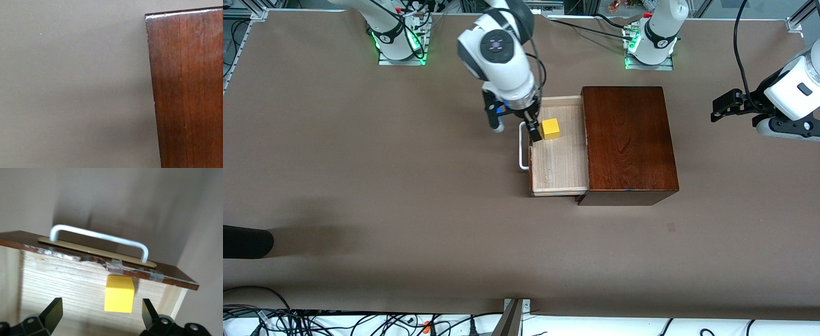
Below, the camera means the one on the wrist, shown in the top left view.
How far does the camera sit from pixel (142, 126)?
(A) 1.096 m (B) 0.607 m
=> B
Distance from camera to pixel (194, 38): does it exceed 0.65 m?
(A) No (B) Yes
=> A
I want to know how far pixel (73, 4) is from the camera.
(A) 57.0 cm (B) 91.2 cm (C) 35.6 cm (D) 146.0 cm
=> A
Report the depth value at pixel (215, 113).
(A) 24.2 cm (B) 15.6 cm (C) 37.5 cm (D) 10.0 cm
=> C
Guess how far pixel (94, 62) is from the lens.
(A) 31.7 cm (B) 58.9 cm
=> B
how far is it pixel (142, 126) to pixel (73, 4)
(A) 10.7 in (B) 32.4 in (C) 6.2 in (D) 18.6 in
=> A
